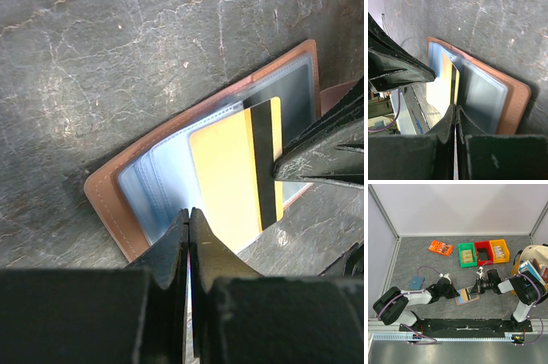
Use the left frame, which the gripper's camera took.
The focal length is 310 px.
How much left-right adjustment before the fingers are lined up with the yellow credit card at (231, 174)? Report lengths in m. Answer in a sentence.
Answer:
Compared with the fingertips, the yellow credit card at (231, 174) sits off to the side by 0.022 m right.
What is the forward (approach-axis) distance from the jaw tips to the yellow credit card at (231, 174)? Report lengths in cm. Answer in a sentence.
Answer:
The along-axis distance from the fingertips to the yellow credit card at (231, 174) works out to 2.4 cm.
